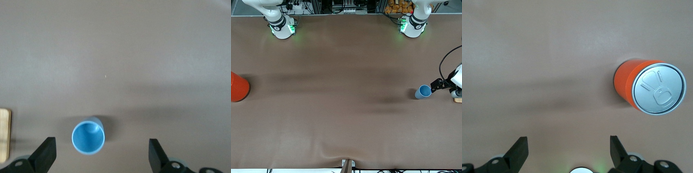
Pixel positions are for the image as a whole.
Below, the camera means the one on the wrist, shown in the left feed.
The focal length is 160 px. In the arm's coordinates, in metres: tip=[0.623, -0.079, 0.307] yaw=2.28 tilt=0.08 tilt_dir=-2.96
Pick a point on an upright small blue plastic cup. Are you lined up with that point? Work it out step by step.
Upright small blue plastic cup: at (88, 137)
Going straight down, the gripper lands at: (105, 106)
Offset right in the image ≈ -0.051 m
Offset up in the image ≈ -0.085 m
Image right, in the arm's axes = (cos(yaw), sin(yaw)) = (cos(2.28), sin(2.28)) = (-0.651, 0.759)
Image up, in the arm's axes = (-sin(yaw), cos(yaw)) = (-0.759, -0.651)
Move = offset right × image right + offset up × image up = -0.051 × (-0.651, 0.759) + (-0.085) × (-0.759, -0.651) = (0.098, 0.017) m
New position = tip + move = (0.623, -0.079) + (0.098, 0.017) = (0.721, -0.062) m
Distance to move = √(0.098² + 0.017²) = 0.099 m
Lined up (within 0.02 m)? 0.099 ≥ 0.02, so no
